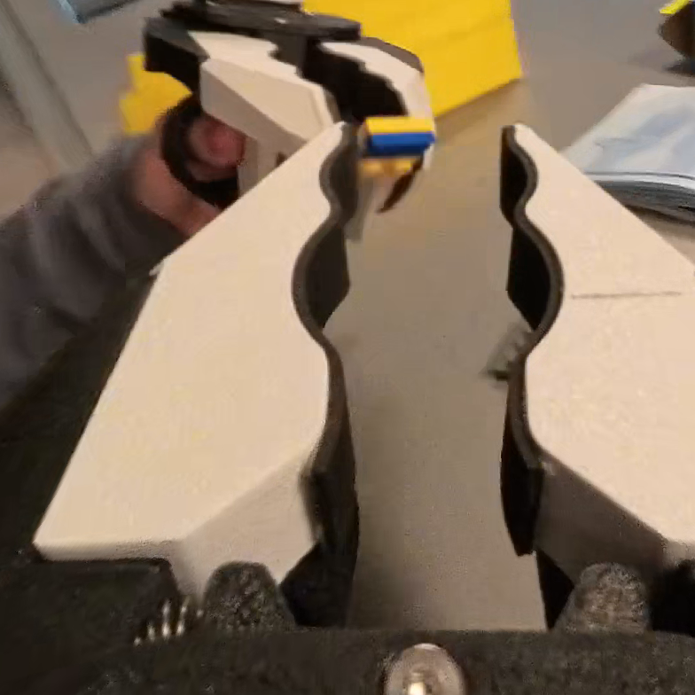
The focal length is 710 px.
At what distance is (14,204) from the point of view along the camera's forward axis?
2.805 meters

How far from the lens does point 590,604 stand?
0.204 ft

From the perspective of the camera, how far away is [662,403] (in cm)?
7.6

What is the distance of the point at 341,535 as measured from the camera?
0.228m

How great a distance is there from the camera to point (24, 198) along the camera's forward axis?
2808 mm

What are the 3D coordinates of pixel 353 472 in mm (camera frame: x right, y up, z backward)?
(4, -38, -251)

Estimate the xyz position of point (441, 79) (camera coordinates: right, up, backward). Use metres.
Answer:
(0.069, 0.196, -0.487)

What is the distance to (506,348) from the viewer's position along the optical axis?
0.889 feet

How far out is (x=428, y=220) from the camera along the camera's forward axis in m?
0.379

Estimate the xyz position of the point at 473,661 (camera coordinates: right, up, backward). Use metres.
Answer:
(0.010, -0.022, -0.057)

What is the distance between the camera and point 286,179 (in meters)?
0.113

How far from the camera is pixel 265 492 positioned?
7.4 cm
